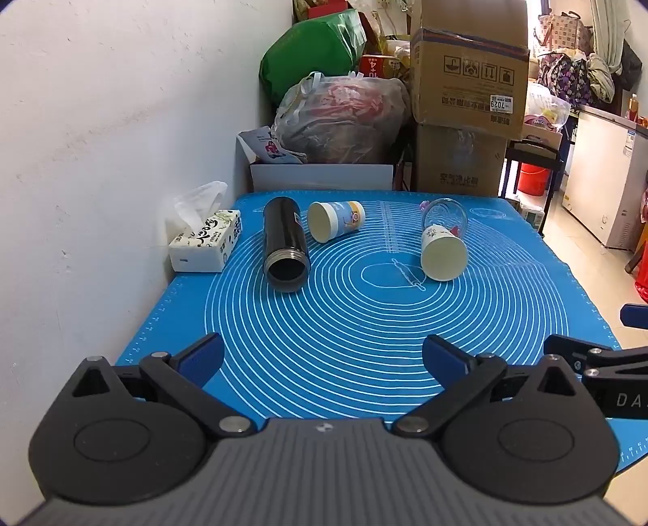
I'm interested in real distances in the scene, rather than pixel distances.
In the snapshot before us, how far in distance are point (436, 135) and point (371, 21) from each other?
770 mm

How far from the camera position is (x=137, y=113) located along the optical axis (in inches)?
12.65

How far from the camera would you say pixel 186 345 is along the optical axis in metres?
0.325

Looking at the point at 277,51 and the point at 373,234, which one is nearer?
the point at 373,234

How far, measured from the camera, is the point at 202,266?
1.424 feet

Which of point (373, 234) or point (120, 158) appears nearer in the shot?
point (120, 158)

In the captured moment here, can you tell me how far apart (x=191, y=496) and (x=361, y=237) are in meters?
0.493

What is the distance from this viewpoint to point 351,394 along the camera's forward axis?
270 mm

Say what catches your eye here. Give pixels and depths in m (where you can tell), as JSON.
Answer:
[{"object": "blue mat", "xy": [365, 324], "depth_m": 0.348}, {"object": "black flask", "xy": [284, 243], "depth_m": 0.393}, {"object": "tissue box", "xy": [205, 245], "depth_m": 0.417}, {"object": "clear glass", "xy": [444, 213]}, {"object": "white paper cup", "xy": [442, 253], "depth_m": 0.387}]

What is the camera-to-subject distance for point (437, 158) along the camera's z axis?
2.269ft

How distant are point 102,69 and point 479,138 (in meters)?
0.770

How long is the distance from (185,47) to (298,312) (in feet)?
1.607

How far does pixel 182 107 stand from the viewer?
42.8cm

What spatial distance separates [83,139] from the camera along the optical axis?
23.7cm

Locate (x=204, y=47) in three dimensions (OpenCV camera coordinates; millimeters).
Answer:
(-239, -428, 444)

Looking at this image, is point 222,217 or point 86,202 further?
point 222,217

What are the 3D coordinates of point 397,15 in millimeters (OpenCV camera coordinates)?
(402, -1403, 1231)

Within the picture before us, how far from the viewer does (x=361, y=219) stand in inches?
20.16
